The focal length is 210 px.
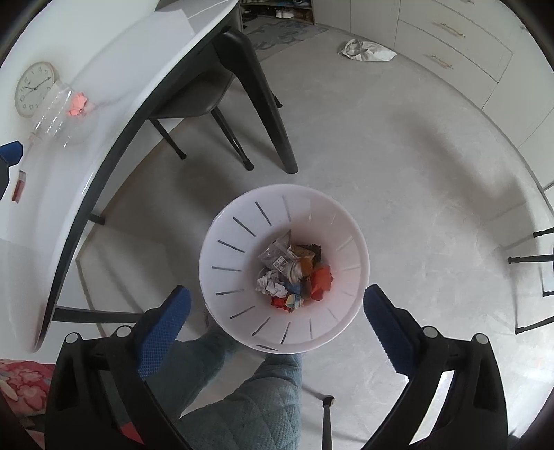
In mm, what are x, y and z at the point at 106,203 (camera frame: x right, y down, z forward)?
(-1151, -168, 1095)

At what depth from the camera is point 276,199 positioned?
35.1 centimetres

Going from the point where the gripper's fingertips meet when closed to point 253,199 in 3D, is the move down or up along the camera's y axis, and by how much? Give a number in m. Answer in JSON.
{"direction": "up", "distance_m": 0.082}

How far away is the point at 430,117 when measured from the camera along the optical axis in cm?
84.4

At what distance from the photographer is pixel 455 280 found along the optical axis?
2.126ft

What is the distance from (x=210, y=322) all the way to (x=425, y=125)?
1408 millimetres

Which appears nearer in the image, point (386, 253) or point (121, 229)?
point (386, 253)

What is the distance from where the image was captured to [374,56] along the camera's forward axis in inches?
38.32

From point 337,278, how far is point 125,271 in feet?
3.698

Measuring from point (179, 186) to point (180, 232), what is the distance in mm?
257

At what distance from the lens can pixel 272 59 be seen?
1.171 meters

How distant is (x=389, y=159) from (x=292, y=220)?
0.698 metres

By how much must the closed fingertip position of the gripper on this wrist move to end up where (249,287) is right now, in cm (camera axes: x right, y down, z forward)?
(-5.9, 8.8, 31.0)

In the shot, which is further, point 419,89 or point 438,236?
point 419,89

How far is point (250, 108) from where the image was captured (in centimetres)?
106.2

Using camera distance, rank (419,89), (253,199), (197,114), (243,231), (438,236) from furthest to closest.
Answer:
1. (419,89)
2. (438,236)
3. (197,114)
4. (243,231)
5. (253,199)

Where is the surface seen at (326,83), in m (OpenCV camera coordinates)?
(0.290, -0.845, 1.017)

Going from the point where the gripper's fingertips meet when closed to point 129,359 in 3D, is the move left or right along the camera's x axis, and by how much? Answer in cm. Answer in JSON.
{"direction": "left", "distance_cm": 5.2}

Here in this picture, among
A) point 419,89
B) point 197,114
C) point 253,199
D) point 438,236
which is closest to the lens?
point 253,199

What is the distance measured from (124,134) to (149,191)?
111.0 centimetres

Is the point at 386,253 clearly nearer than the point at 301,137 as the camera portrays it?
Yes

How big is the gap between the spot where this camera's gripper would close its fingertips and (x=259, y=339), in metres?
0.210

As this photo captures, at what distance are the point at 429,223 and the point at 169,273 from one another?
46.87 inches

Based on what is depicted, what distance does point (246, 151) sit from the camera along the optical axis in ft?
3.224

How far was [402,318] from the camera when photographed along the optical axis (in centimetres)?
7.2

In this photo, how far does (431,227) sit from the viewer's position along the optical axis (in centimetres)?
72.7

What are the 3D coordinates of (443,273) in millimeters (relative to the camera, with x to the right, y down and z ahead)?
(689, 188, 671)
